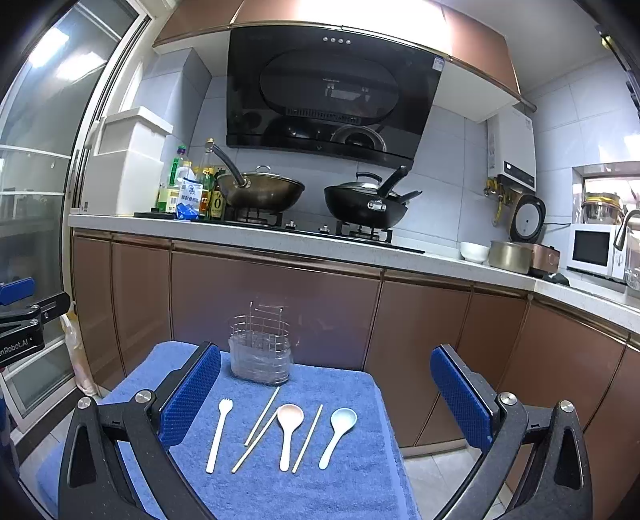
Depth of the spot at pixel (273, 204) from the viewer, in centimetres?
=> 81 centimetres.
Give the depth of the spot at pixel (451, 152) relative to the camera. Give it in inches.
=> 43 inches.
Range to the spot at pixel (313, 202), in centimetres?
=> 112 centimetres.
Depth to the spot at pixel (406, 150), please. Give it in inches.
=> 39 inches.
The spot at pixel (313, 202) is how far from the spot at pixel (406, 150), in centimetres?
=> 50 centimetres.
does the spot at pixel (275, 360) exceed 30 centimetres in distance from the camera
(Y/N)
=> Y.
